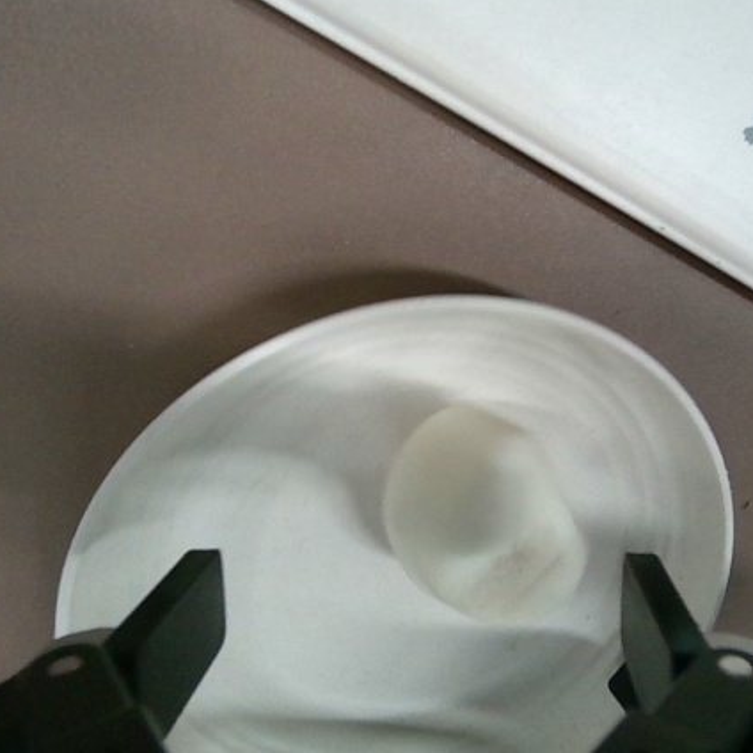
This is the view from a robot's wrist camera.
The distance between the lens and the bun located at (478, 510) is 19 centimeters.
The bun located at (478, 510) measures 5 centimeters across.
